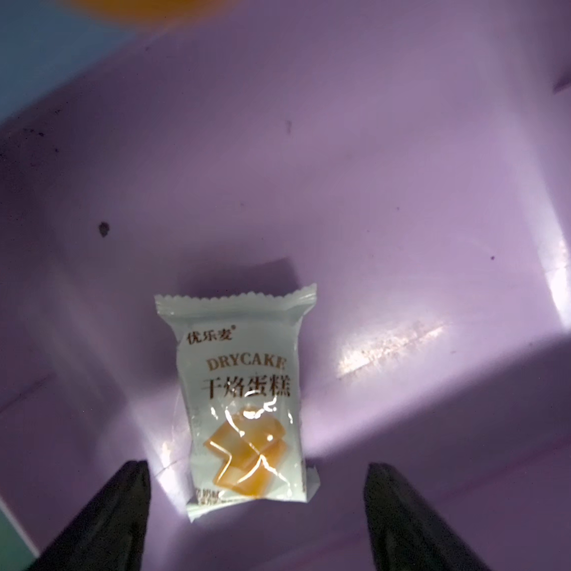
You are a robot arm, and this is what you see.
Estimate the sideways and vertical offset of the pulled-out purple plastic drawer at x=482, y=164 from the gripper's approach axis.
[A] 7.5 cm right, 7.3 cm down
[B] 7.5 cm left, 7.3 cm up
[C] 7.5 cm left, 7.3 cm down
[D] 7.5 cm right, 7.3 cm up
D
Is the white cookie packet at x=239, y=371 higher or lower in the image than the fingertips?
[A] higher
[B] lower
A
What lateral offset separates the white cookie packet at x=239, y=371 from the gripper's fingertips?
0.7 cm left.
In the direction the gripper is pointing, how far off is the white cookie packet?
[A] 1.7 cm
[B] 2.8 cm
B
